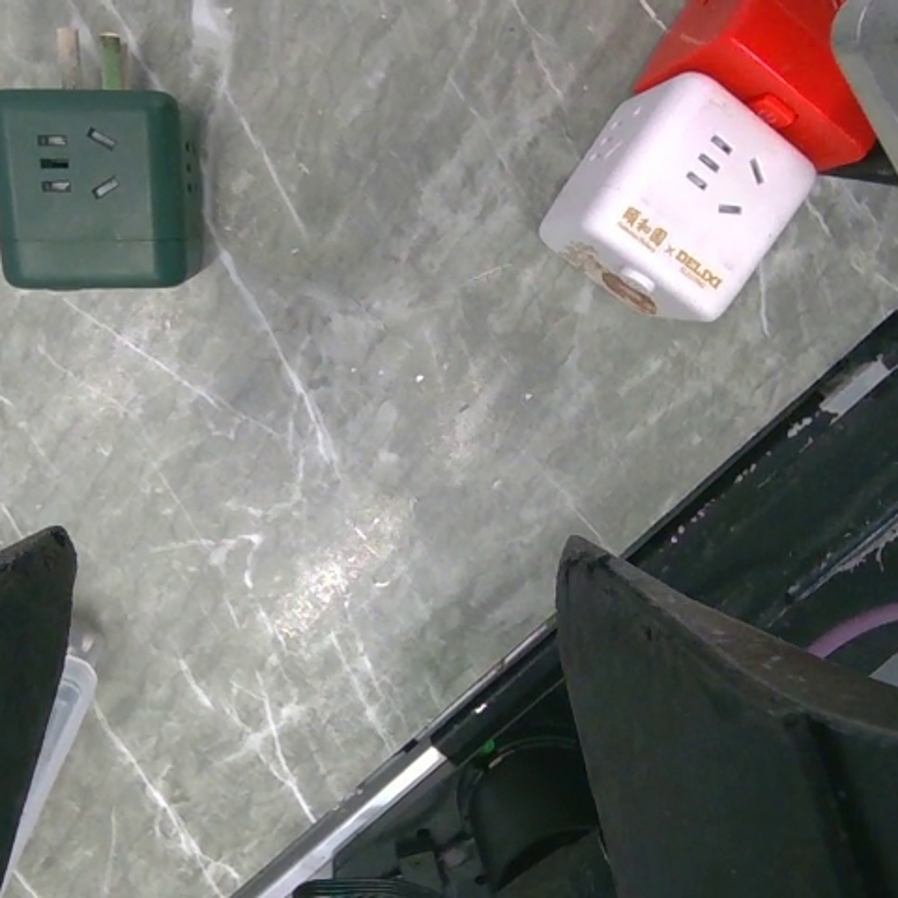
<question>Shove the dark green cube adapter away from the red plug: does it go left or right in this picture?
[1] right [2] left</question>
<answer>2</answer>
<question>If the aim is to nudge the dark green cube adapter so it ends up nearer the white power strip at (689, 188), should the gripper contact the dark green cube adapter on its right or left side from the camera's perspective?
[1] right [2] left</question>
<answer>2</answer>
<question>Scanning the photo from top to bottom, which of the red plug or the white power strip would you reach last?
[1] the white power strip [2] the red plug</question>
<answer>1</answer>
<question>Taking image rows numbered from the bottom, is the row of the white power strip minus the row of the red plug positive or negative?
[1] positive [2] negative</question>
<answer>2</answer>
